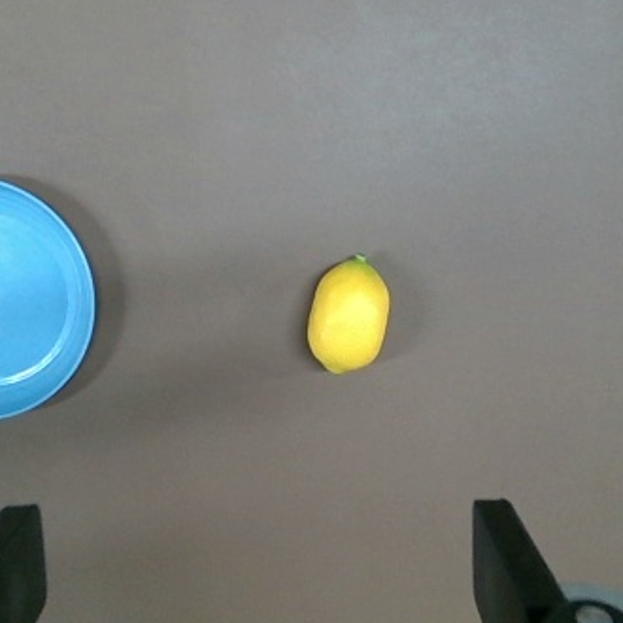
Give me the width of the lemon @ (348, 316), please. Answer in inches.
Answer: The lemon @ (348, 316) is roughly 2.3 in across.
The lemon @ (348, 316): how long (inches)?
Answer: Taking its longest dimension, the lemon @ (348, 316) measures about 3.5 in.
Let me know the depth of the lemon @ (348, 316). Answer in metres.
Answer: Along the camera's viewing axis, the lemon @ (348, 316) is 0.534 m out.
